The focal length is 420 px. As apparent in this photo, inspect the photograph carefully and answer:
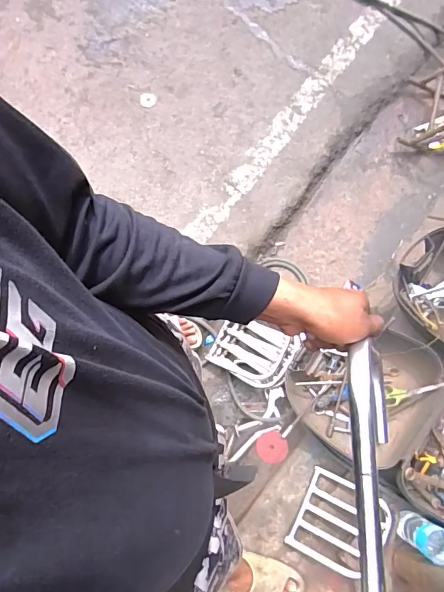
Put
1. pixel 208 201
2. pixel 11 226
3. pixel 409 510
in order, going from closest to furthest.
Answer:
pixel 11 226
pixel 409 510
pixel 208 201

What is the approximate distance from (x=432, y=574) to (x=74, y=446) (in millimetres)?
1169

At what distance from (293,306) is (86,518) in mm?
273

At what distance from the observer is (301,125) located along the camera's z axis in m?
1.62

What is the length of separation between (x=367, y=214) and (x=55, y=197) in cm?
144.8

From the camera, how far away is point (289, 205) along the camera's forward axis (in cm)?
158.7

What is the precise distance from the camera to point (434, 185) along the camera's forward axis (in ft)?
5.27

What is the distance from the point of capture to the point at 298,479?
127.6cm

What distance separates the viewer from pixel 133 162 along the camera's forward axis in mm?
1575

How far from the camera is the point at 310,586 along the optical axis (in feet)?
3.94

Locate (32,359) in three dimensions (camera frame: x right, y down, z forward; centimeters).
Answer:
(-7.9, 2.7, 17.1)

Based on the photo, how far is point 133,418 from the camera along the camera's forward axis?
24.4cm

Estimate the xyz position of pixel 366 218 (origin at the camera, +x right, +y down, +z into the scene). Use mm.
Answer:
(531, -281, 1597)

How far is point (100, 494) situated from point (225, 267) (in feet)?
0.79

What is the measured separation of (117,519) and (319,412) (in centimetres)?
118.1

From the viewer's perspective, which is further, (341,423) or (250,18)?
(250,18)

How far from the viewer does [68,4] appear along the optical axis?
5.706ft

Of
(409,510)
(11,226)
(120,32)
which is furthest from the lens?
(120,32)

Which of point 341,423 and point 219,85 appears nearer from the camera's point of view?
point 341,423

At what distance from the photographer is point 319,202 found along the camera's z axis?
1608 mm

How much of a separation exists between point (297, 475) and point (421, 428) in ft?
1.27

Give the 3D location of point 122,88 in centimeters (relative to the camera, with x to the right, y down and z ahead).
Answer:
(-37.8, -77.7, 162.5)

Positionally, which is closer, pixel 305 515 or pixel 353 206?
pixel 305 515
